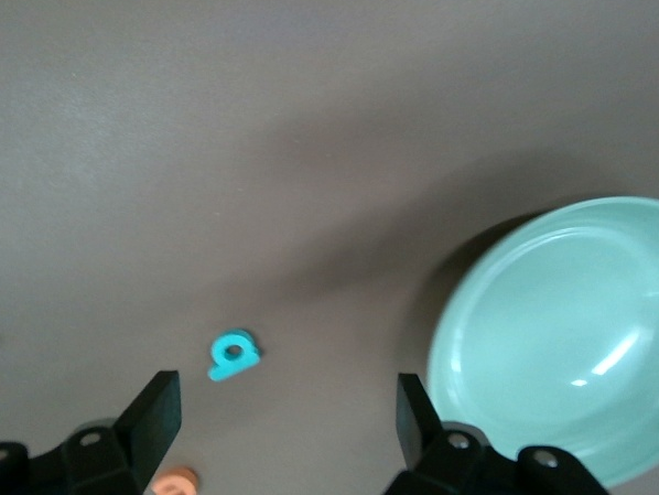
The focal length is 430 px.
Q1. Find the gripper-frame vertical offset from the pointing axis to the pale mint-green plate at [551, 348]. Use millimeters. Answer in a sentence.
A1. It's 28 millimetres down in the gripper's frame.

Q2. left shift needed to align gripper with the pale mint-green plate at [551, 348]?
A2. No

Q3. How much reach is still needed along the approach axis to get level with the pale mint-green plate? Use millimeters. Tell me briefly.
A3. Still 106 millimetres.

